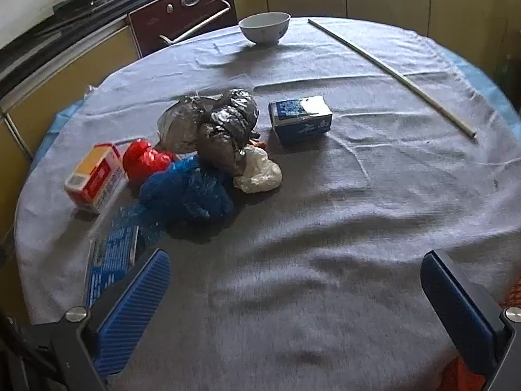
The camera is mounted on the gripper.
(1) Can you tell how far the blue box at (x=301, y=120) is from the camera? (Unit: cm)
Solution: 34.6 centimeters
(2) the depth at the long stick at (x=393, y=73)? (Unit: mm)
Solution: 486 millimeters
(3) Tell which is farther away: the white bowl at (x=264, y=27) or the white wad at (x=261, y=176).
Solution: The white bowl
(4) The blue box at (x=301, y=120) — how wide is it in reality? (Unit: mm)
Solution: 71 millimeters
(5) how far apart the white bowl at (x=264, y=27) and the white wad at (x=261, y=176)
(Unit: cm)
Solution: 40.4 centimeters
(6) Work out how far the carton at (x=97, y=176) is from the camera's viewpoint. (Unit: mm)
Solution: 316 millimeters
